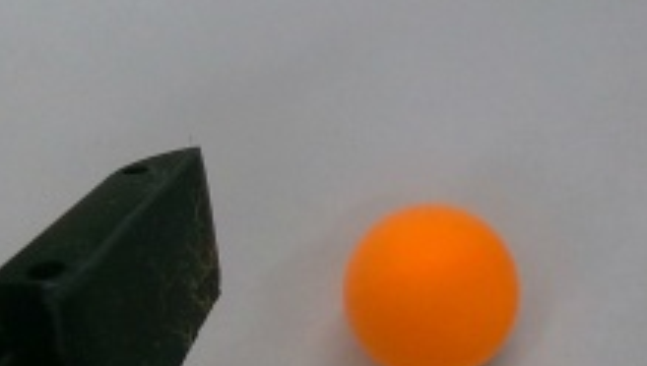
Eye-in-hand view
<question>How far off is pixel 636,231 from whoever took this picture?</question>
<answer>approximately 0.172m</answer>
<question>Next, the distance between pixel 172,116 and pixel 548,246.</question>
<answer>approximately 0.113m</answer>
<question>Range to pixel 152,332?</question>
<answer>approximately 0.085m</answer>
